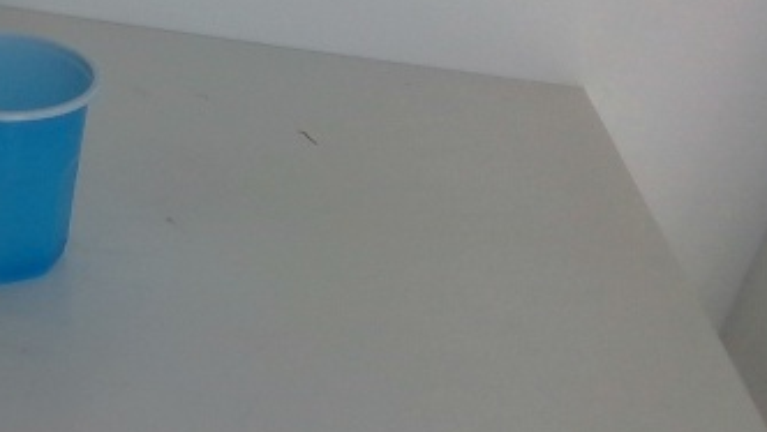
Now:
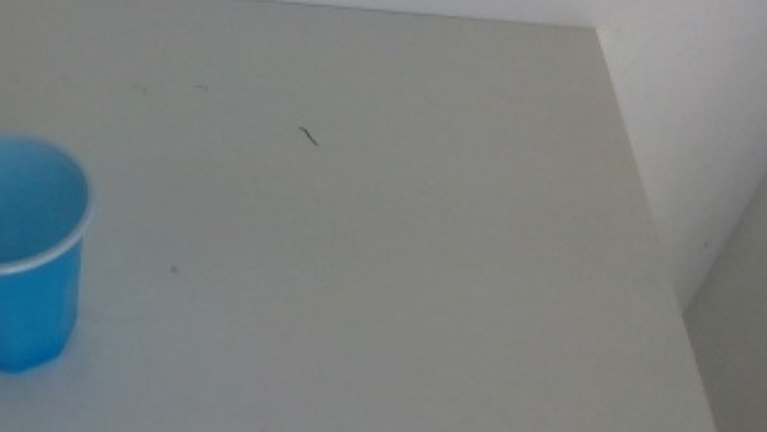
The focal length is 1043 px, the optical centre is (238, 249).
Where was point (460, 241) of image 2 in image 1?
[462, 222]
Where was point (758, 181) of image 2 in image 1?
[749, 266]
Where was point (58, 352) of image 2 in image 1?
[44, 271]
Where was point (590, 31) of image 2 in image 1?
[578, 89]
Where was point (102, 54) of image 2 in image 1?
[104, 66]
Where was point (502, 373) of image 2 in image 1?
[512, 323]
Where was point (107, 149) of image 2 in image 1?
[105, 130]
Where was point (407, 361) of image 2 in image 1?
[412, 307]
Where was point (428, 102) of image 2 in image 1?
[425, 123]
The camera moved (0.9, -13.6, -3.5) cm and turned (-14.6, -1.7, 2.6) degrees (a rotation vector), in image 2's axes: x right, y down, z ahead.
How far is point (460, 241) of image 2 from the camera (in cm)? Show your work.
Match in image 1: (462, 222)
Lens distortion: small
Without the rotation = (462, 222) rotated by (14.6, 1.7, -2.6) degrees = (497, -64)
Parallax in y = -64 - 241 = -305 px
Pixels from centre = -64 - 249 = -313 px
Depth = (focal length * move down - pixels from centre * move ahead) / parallax = (1043 * (-13.6) - (-313) * (-3.5)) / (-305) = (-14184.8 - 1095.5) / (-305) = -15280.3 / (-305) = 50.1 cm
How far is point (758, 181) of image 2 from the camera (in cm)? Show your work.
Match in image 1: (749, 266)
Lens distortion: small
Without the rotation = (749, 266) rotated by (14.6, 1.7, -2.6) degrees = (799, -32)
Parallax in y = -32 - 181 = -213 px
Pixels from centre = -32 - 249 = -281 px
Depth = (focal length * move down - pixels from centre * move ahead) / parallax = (1043 * (-13.6) - (-281) * (-3.5)) / (-213) = (-14184.8 - 983.5) / (-213) = -15168.3 / (-213) = 71.2 cm
